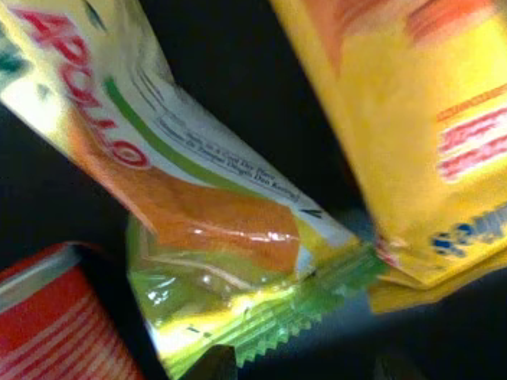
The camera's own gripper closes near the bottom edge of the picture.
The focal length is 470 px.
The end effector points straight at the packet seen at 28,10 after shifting 46 mm left and 67 mm up.
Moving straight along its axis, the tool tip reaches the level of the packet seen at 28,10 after 16 mm.
